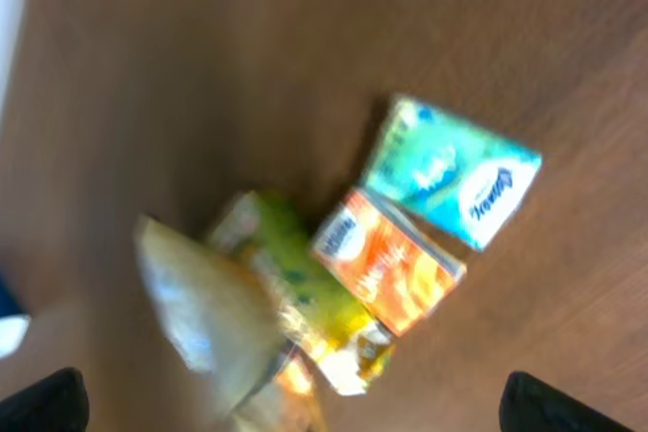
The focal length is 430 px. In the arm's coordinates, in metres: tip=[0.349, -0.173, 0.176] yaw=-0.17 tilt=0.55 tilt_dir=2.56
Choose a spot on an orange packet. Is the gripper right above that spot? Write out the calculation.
Orange packet: at (389, 264)
Going straight down, the gripper lands at: (439, 246)
Gap right in the picture ≈ -0.024 m
Gap up in the picture ≈ -0.012 m
Picture right, in the arm's axes = (cos(yaw), sin(yaw)) = (cos(-0.17), sin(-0.17)) = (0.986, -0.169)
Picture up, in the arm's axes = (-sin(yaw), cos(yaw)) = (0.169, 0.986)
Move = gap right · picture right + gap up · picture up = -0.024 · (0.986, -0.169) + (-0.012) · (0.169, 0.986) = (-0.026, -0.008) m
New position = tip + move = (0.349, -0.173) + (-0.026, -0.008) = (0.323, -0.181) m
Length of the move = √((-0.026)² + (-0.008)²) = 0.027 m
Lined up (within 0.02 m)? 0.027 ≥ 0.02, so no
